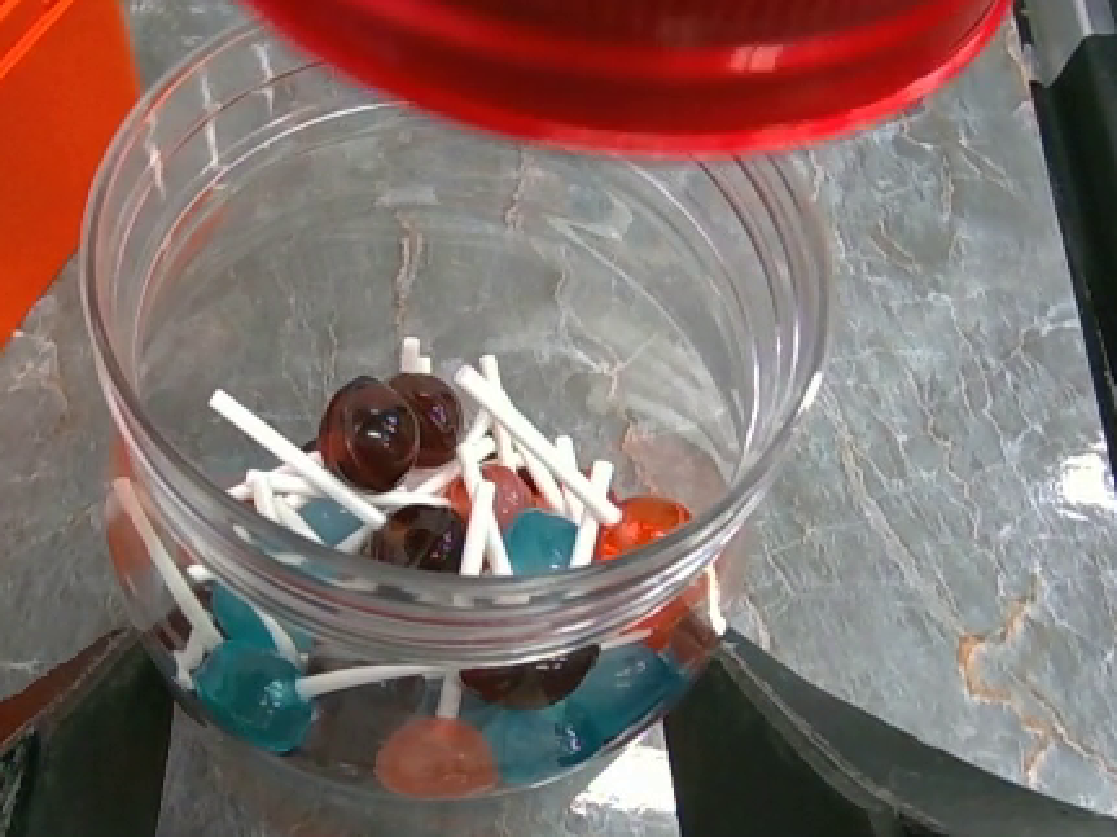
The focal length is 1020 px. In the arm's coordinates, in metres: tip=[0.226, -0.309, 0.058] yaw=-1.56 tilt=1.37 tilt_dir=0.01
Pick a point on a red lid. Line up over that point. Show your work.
Red lid: pixel (641, 16)
Going straight down, the gripper lands at: (424, 633)
Offset right in the image: about 0.011 m
Offset up in the image: about -0.004 m
Image right, in the arm's axes = (cos(yaw), sin(yaw)) = (cos(-1.56), sin(-1.56)) = (0.011, -1.000)
Image up, in the arm's axes = (-sin(yaw), cos(yaw)) = (1.000, 0.011)
Move = offset right * image right + offset up * image up = 0.011 * (0.011, -1.000) + (-0.004) * (1.000, 0.011) = (-0.004, -0.011) m
Target = tip + move = (0.226, -0.309) + (-0.004, -0.011) = (0.222, -0.320) m
Distance to move = sqrt((-0.004)^2 + (-0.011)^2) = 0.012 m
Already lined up (within 0.02 m)? 0.012 < 0.02, so yes
